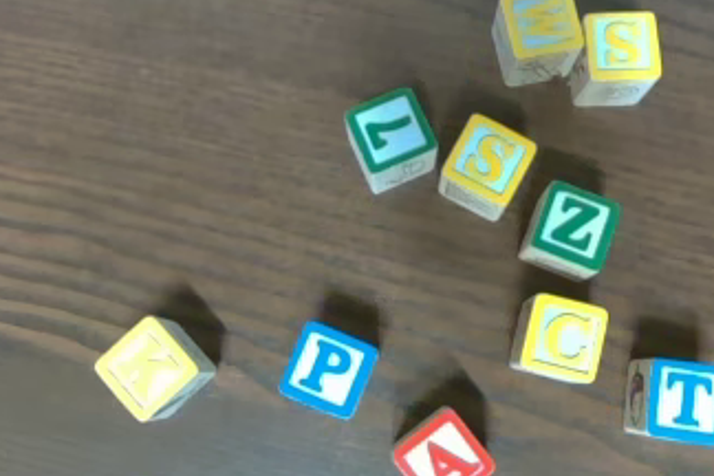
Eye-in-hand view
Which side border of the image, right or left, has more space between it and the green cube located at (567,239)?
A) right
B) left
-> B
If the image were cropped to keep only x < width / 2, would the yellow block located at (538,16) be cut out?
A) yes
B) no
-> A
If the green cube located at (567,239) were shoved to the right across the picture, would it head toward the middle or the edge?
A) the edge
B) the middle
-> A
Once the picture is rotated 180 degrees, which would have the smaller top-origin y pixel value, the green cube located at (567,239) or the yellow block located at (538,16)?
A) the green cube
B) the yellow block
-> A
